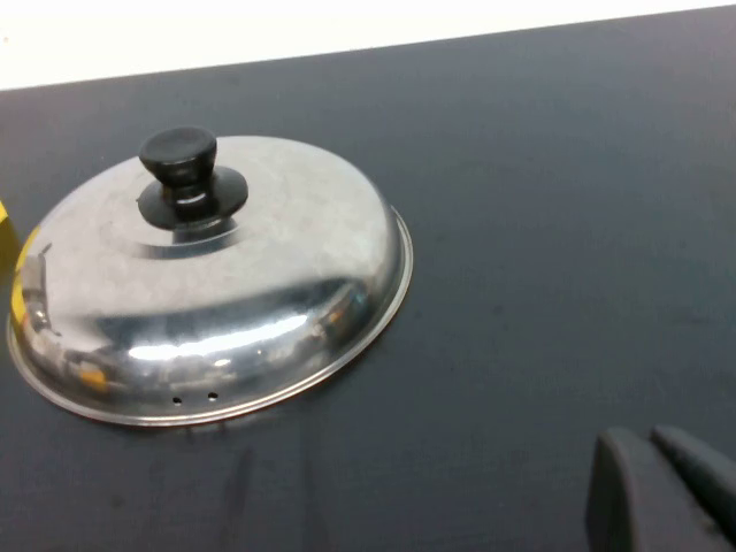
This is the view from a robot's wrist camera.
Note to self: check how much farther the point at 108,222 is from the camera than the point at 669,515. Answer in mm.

242mm

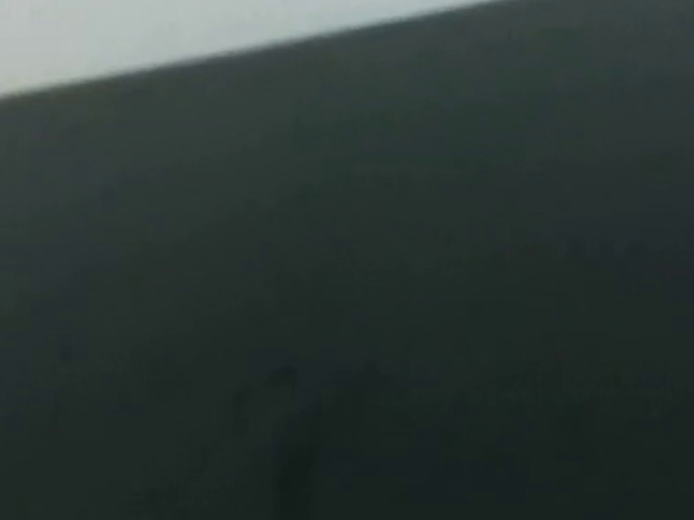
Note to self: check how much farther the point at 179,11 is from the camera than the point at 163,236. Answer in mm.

129mm

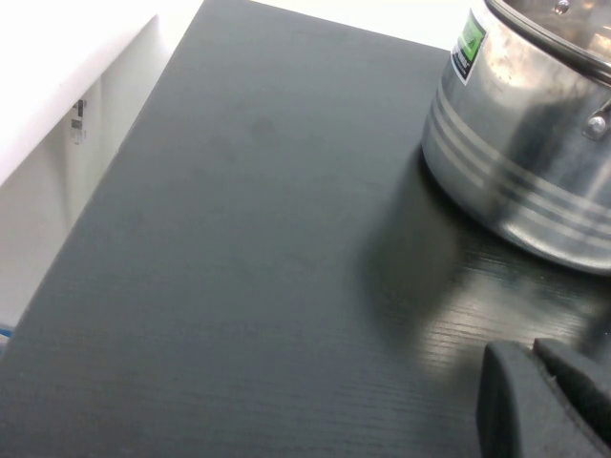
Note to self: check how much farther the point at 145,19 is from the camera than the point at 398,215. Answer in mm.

211mm

